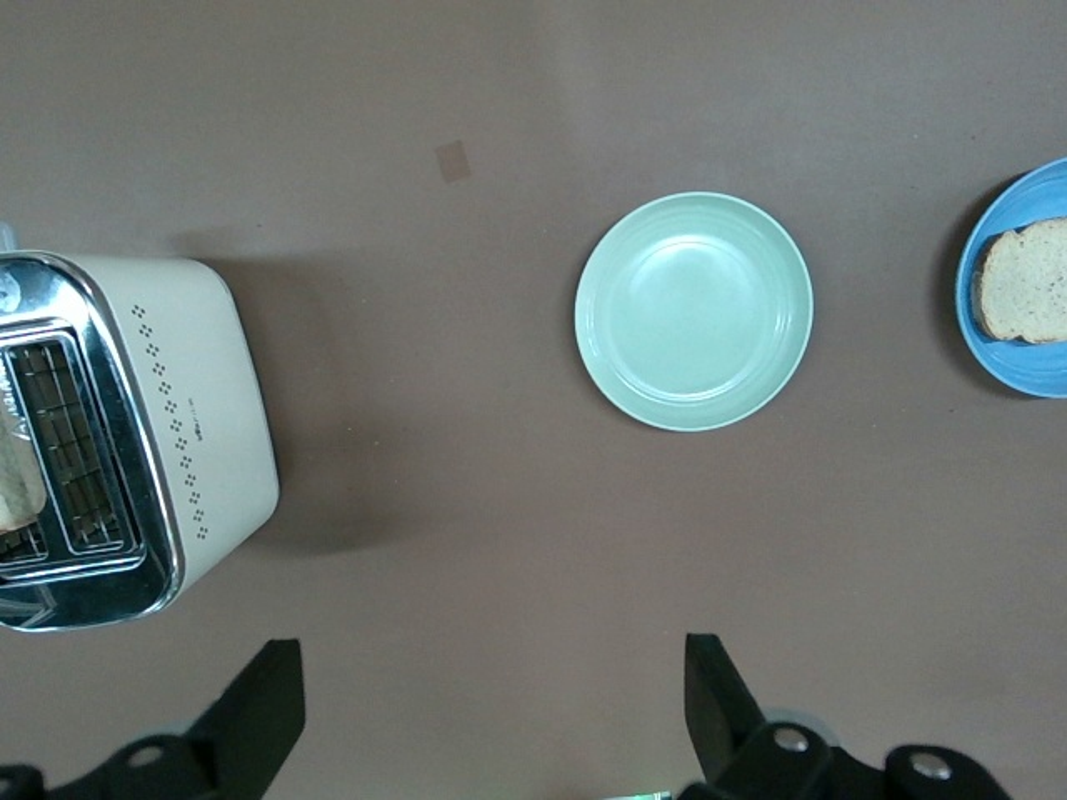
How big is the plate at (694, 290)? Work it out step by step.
Physical size ~ 19.9 cm
Edge pixels: (608, 397), (780, 225)
Apparent size = sqrt((780 - 608)**2 + (397 - 225)**2) = 243 px
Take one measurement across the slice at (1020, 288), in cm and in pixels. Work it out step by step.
Physical size ~ 8.8 cm
Edge pixels: (1020, 230), (1020, 337)
Apparent size = 337 - 230 = 107 px
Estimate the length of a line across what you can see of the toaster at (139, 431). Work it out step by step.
Physical size ~ 24.8 cm
Edge pixels: (139, 259), (139, 615)
Apparent size = 615 - 259 = 356 px
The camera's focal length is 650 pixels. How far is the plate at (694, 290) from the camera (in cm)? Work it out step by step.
Distance = focal length * physical size / apparent size = 650 * 19.9 / 243 = 53.2 cm
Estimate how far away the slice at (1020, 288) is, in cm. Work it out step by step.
Distance = focal length * physical size / apparent size = 650 * 8.8 / 107 = 53.5 cm
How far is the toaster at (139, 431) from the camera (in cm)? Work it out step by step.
Distance = focal length * physical size / apparent size = 650 * 24.8 / 356 = 45.3 cm
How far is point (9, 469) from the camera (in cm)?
41.1
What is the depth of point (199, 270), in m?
0.522
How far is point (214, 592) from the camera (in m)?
0.623
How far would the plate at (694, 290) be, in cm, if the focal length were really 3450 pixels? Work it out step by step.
Distance = focal length * physical size / apparent size = 3450 * 19.9 / 243 = 282.5 cm
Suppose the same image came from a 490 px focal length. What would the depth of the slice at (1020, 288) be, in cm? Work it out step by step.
Distance = focal length * physical size / apparent size = 490 * 8.8 / 107 = 40.3 cm
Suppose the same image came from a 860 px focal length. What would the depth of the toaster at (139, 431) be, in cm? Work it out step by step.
Distance = focal length * physical size / apparent size = 860 * 24.8 / 356 = 59.9 cm
